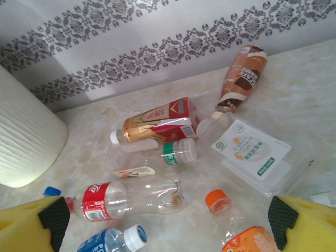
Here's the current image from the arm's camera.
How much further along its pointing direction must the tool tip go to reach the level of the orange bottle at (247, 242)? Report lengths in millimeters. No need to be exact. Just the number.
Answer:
72
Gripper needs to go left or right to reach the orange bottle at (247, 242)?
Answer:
right
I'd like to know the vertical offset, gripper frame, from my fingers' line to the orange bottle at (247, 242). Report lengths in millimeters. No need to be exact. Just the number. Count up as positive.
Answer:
-129
